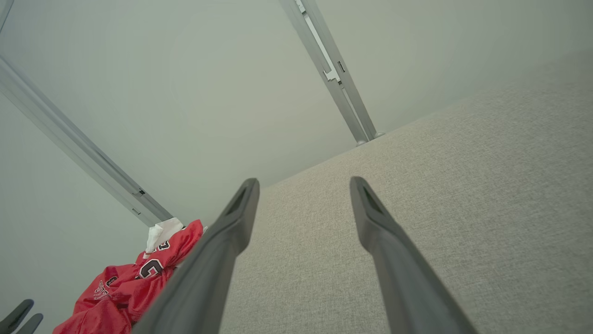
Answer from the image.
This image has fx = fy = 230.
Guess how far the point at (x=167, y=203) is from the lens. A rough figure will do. Approx. 1105 millimetres
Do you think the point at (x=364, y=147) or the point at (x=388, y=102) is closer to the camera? The point at (x=364, y=147)
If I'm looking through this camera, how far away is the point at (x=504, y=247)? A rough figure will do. Approx. 192 millimetres
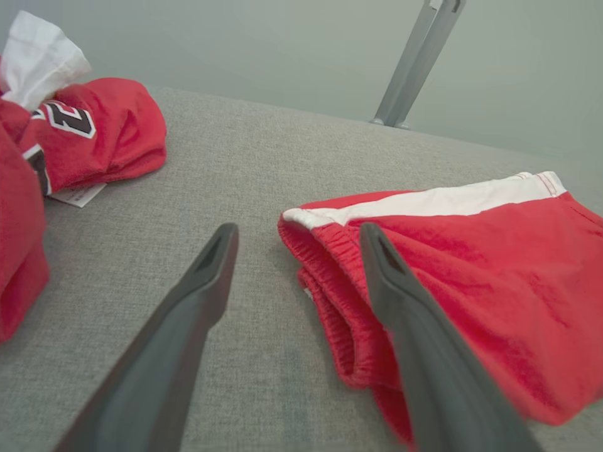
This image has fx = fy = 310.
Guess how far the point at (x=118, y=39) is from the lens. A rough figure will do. Approx. 517 millimetres
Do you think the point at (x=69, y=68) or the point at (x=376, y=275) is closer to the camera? The point at (x=376, y=275)
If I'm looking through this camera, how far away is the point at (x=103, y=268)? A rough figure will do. Approx. 165 millimetres
